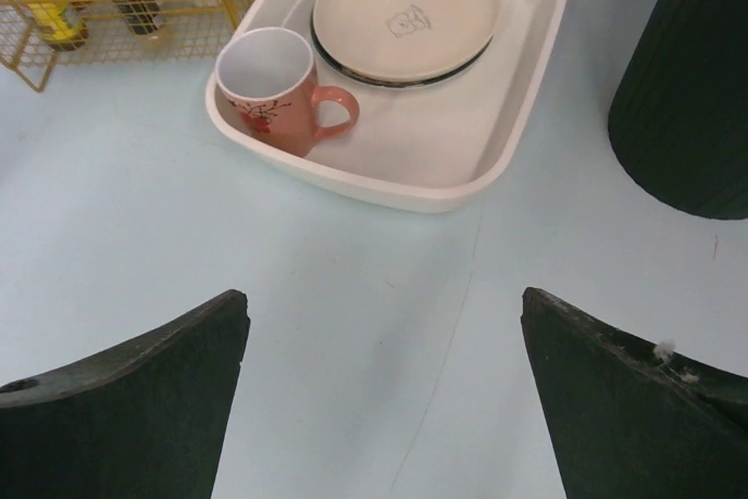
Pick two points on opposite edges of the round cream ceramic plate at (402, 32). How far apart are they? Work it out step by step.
Actual size ~ 19.2 cm
Edges: (314, 32), (493, 32)
Size in pixels = 493 - 314 = 179 px
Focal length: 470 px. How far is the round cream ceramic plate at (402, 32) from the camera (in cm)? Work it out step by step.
Depth = focal length * actual size / size in pixels = 470 * 19.2 / 179 = 50.4 cm
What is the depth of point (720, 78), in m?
0.301
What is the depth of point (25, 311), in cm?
41.9
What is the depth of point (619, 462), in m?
0.088
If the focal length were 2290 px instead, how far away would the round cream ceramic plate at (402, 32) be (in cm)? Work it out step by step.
Depth = focal length * actual size / size in pixels = 2290 * 19.2 / 179 = 245.6 cm
